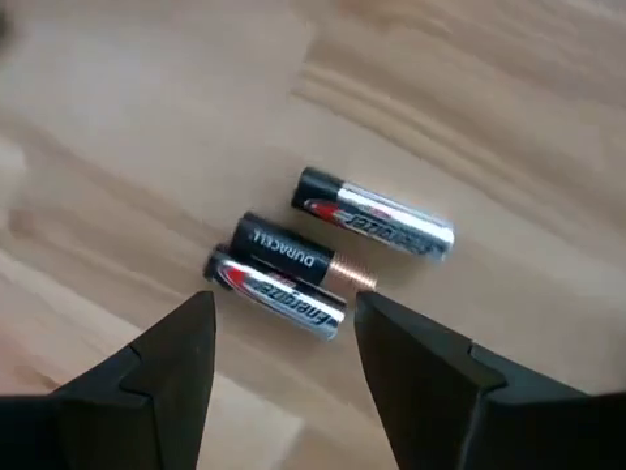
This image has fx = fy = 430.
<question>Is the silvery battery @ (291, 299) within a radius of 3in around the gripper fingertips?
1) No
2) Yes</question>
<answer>2</answer>
